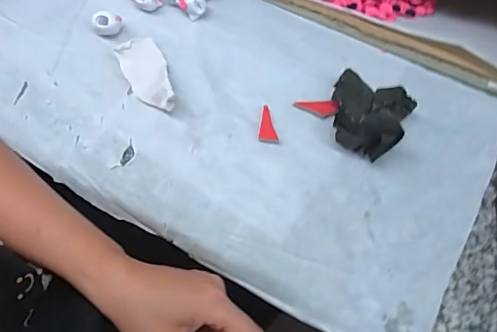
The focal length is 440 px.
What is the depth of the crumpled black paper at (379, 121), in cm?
35.8
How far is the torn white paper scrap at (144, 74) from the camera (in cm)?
38.1
